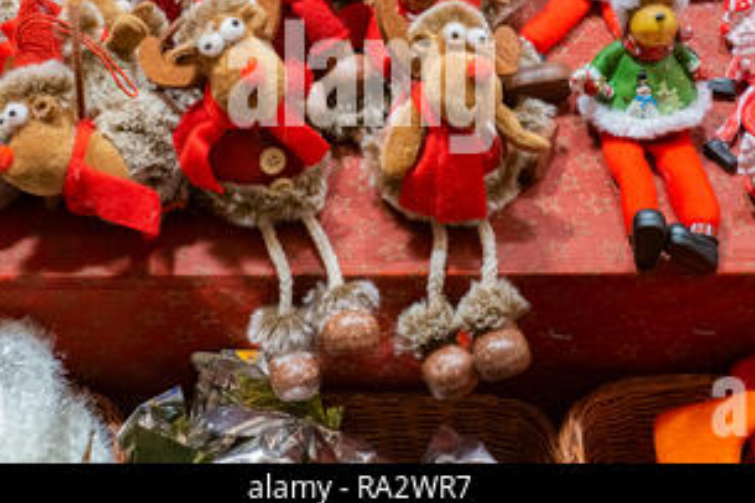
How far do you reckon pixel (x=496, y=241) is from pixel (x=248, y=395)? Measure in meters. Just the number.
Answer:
0.166
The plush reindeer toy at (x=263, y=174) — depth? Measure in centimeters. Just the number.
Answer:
81.6
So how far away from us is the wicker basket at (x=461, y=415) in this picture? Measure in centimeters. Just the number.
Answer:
88.3
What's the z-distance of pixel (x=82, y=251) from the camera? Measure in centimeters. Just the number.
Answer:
83.4
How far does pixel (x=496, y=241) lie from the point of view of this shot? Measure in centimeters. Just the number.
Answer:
83.9
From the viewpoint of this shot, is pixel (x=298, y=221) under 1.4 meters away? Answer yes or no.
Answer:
Yes.
